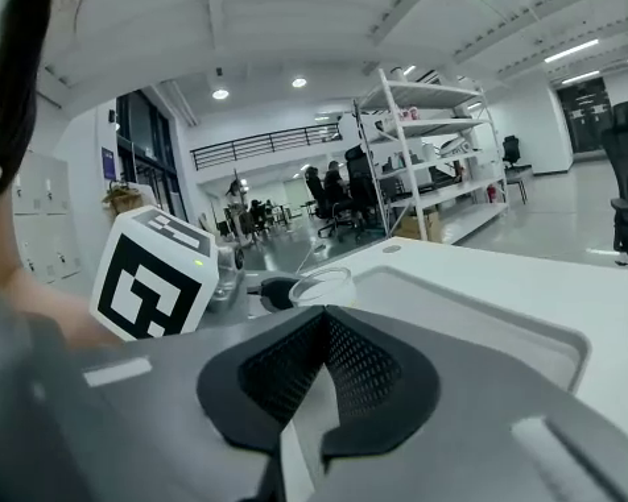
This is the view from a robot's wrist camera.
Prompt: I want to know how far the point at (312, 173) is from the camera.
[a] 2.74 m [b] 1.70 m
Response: [a] 2.74 m

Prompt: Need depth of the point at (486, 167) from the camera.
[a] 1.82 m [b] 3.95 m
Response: [a] 1.82 m

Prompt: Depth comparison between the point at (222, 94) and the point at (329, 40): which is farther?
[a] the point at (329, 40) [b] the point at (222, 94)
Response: [b] the point at (222, 94)

